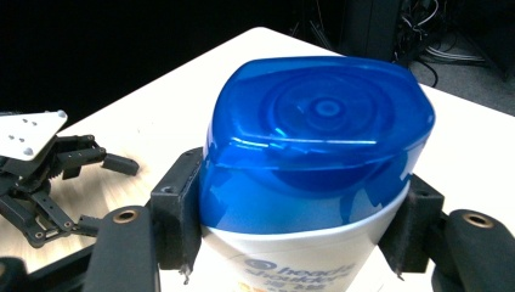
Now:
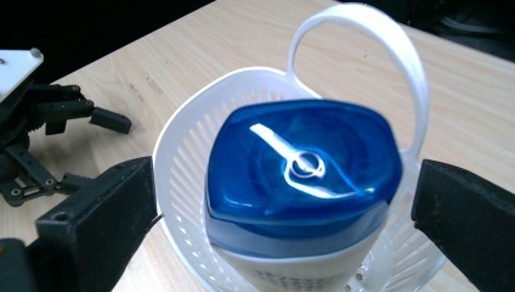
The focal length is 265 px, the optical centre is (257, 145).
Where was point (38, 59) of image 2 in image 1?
[63, 118]
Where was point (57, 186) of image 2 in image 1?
[74, 228]
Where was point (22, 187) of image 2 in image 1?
[44, 230]
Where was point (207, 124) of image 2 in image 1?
hidden
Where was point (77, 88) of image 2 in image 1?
[91, 137]
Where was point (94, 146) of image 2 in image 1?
[104, 188]
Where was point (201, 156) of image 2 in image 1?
hidden
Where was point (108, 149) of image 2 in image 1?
[118, 189]
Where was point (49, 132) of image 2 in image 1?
[65, 176]
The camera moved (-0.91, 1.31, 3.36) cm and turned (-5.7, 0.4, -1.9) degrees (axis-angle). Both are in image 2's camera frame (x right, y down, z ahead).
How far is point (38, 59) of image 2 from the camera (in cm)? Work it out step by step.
Match in image 1: (63, 118)
Lens distortion: small
With the camera's turn undone = (63, 118) rotated by (5.7, -0.4, 1.9) degrees = (58, 84)
Parallax in y = 84 - 59 = 25 px
Pixels from centre = 84 - 145 = -61 px
Depth = (focal length * move down - pixels from centre * move ahead) / parallax = (265 * 1.31 - (-61) * 3.36) / 25 = (347.15 - (-204.96)) / 25 = 552.11 / 25 = 22.1 cm
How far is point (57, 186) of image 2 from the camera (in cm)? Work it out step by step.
Match in image 1: (74, 228)
Lens distortion: small
With the camera's turn undone = (74, 228) rotated by (5.7, -0.4, 1.9) degrees = (74, 194)
Parallax in x = 74 - 57 = 17 px
Pixels from centre = 74 - 257 = -183 px
Depth = (focal length * move right - pixels from centre * move ahead) / parallax = (265 * (-0.91) - (-183) * 3.36) / 17 = (-241.15 - (-614.88)) / 17 = 373.73 / 17 = 22.0 cm
